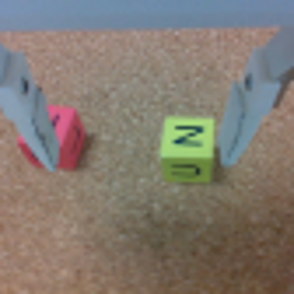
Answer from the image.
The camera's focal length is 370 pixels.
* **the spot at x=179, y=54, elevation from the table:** 0.0 in.
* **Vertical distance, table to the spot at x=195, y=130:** 1.3 in.
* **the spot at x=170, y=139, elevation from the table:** 1.3 in.
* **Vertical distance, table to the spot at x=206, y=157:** 1.3 in.
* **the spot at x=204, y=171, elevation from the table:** 0.7 in.
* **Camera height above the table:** 9.5 in.
